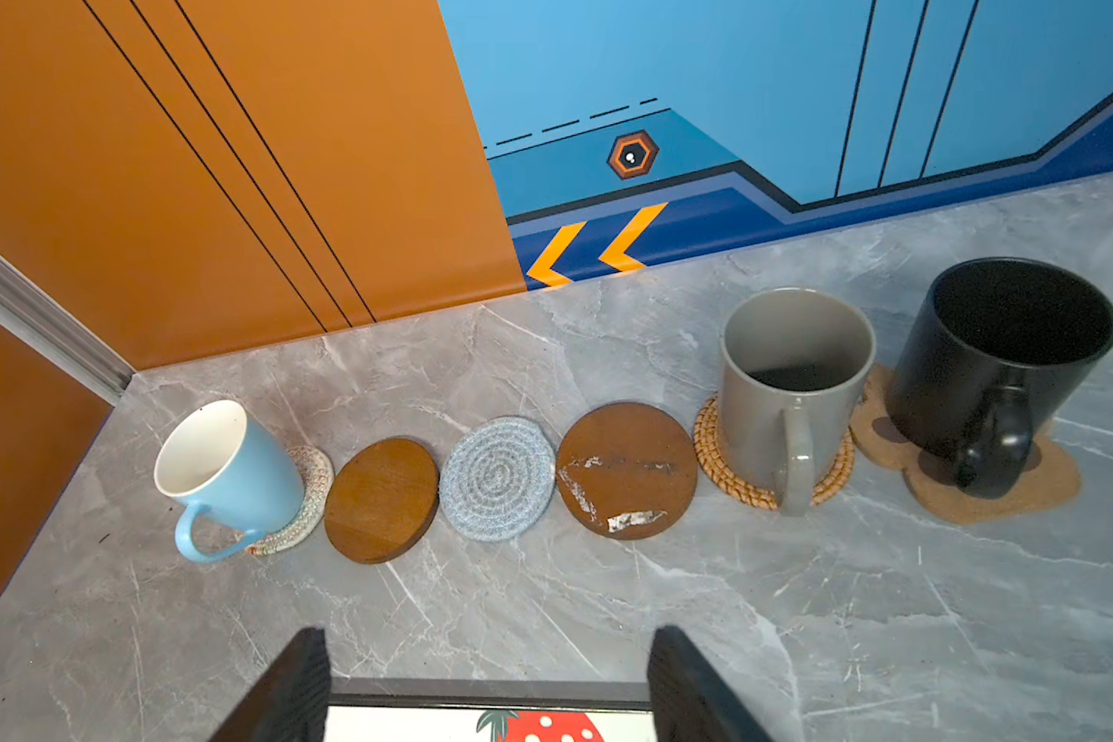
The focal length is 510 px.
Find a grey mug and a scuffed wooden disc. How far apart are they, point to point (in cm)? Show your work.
Grey mug: at (798, 343), depth ≈ 33.7 cm
Scuffed wooden disc: at (627, 472), depth ≈ 39.8 cm
Difference across the image ≈ 13.4 cm
Depth difference = 39.8 − 33.7 = 6.1 cm
Total distance = √(difference across the image² + depth difference²) = √(13.4² + 6.1²) = 14.7 cm
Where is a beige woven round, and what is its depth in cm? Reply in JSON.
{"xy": [758, 497], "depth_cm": 36.5}
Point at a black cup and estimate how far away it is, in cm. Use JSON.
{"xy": [1015, 327], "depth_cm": 32.2}
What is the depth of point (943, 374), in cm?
30.5
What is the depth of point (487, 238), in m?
0.559
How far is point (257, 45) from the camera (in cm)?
43.1
